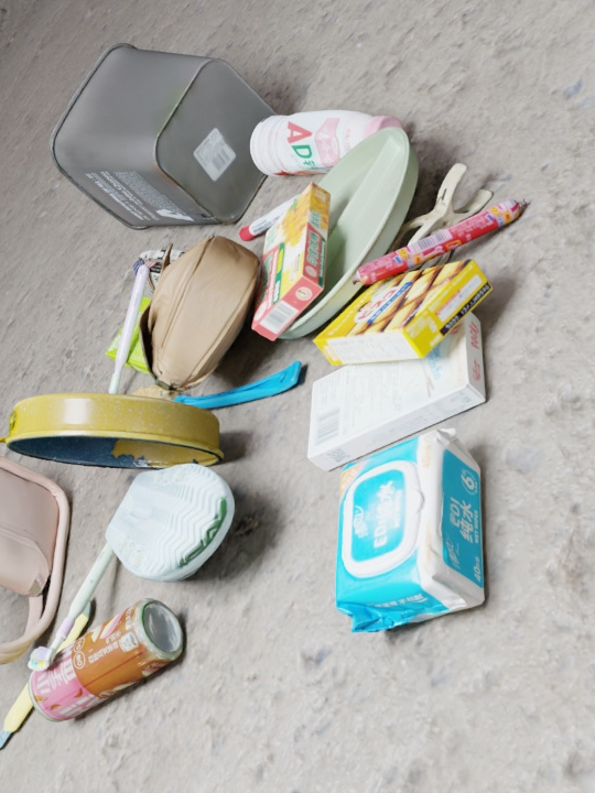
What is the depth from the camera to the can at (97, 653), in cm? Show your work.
Opposite edges: (34, 705), (178, 618)
Physical span across the line of sight: about 14.7 cm
Span in pixels = sqrt((178 - 34)^2 + (705 - 618)^2) = 168 px
Focal length: about 1010 px
Depth = focal length * physical span / span in pixels = 1010 * 14.7 / 168 = 88.4 cm
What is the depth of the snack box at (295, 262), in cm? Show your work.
Opposite edges: (306, 188), (282, 334)
Physical span across the line of sight: about 13.8 cm
Span in pixels = sqrt((306 - 282)^2 + (334 - 188)^2) = 148 px
Depth = focal length * physical span / span in pixels = 1010 * 13.8 / 148 = 94.2 cm
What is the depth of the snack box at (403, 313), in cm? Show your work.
Opposite edges: (349, 365), (466, 259)
Physical span across the line of sight: about 12.7 cm
Span in pixels = sqrt((466 - 349)^2 + (365 - 259)^2) = 158 px
Depth = focal length * physical span / span in pixels = 1010 * 12.7 / 158 = 81.2 cm
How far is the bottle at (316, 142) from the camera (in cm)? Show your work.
Opposite edges: (249, 141), (402, 125)
Physical span across the line of sight: about 16.4 cm
Span in pixels = sqrt((402 - 249)^2 + (141 - 125)^2) = 154 px
Depth = focal length * physical span / span in pixels = 1010 * 16.4 / 154 = 107.6 cm
